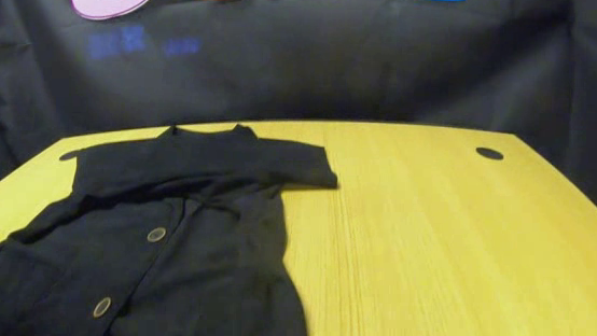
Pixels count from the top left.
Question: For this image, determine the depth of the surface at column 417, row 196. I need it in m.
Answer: 0.428 m

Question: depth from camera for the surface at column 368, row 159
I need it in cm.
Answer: 53.6 cm

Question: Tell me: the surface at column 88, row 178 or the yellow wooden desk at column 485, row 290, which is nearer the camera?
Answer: the yellow wooden desk at column 485, row 290

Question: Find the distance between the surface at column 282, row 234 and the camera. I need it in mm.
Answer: 341 mm

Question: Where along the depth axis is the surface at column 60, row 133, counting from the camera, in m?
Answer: 0.847 m

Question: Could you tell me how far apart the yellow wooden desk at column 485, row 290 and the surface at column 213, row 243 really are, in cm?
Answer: 26.2 cm

